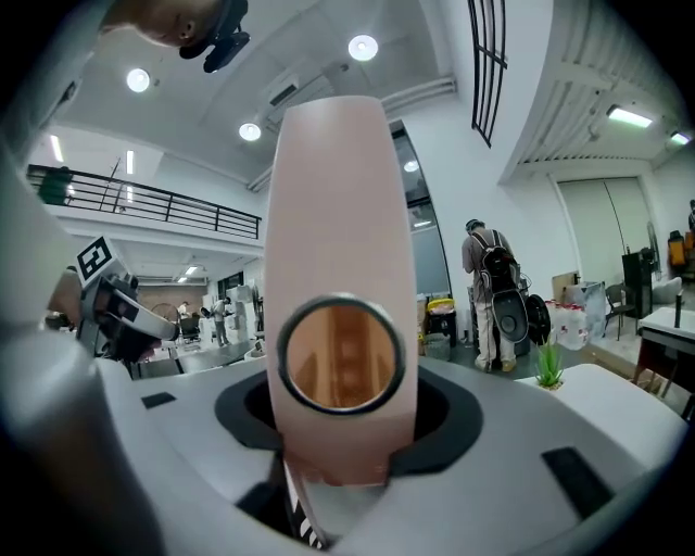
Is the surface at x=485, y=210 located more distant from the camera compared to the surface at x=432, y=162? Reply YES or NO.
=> NO
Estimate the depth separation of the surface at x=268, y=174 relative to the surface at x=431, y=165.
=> approximately 5.6 feet
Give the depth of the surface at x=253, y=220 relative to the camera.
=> approximately 15.2 feet
